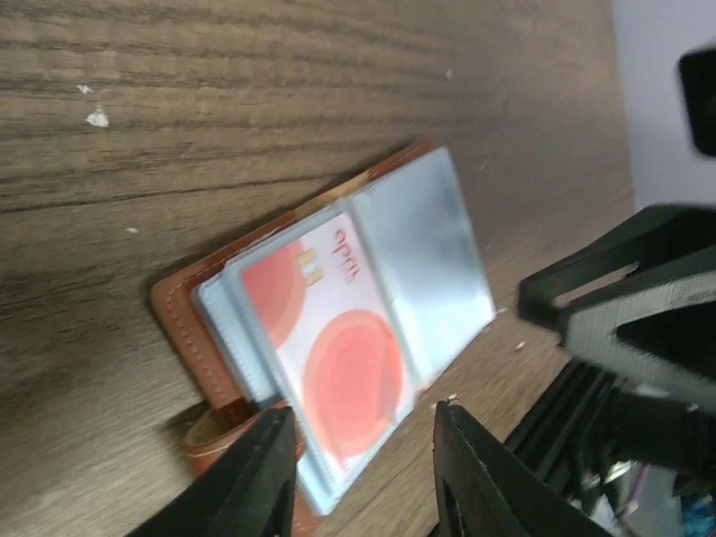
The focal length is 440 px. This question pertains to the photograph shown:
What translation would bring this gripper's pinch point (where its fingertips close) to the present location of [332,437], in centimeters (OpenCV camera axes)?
(-1.1, 2.4, 6.1)

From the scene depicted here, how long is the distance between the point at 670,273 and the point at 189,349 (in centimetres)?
14.7

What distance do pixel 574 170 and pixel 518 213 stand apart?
13.7 centimetres

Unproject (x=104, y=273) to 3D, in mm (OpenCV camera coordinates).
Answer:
(-69, 0, 116)

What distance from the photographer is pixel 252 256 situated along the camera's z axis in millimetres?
135

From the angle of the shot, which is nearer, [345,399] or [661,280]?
[661,280]

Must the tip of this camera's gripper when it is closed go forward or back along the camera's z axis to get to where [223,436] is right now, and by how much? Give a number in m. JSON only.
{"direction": "forward", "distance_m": 0.028}

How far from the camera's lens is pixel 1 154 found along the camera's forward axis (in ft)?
0.332

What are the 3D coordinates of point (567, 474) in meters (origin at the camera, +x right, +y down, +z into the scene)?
(0.164, 0.161, 0.346)

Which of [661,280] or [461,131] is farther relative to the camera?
[461,131]

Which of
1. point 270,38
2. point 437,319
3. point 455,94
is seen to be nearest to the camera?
point 270,38

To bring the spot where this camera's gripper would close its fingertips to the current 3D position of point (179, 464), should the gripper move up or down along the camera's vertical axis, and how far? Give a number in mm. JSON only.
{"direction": "down", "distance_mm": 22}

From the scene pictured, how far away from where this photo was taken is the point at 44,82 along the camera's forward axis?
10.8 centimetres

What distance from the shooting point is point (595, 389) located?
39.2 centimetres

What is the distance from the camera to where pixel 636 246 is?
0.539 ft

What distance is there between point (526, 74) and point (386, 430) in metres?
0.290

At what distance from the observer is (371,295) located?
0.570 ft

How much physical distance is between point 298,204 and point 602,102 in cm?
46.8

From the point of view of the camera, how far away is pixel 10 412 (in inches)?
3.93

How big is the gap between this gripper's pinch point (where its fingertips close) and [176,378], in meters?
0.064

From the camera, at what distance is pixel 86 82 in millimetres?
115

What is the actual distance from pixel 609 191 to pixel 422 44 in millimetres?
355

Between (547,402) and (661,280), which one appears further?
(547,402)

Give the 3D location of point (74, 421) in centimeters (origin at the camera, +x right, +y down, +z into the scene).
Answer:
(-7.2, 3.7, 10.9)

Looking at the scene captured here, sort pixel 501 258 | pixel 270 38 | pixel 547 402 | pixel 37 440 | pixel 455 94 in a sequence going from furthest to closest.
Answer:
1. pixel 547 402
2. pixel 501 258
3. pixel 455 94
4. pixel 270 38
5. pixel 37 440

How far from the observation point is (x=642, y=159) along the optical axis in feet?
1.971

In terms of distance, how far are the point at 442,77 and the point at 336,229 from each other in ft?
0.445
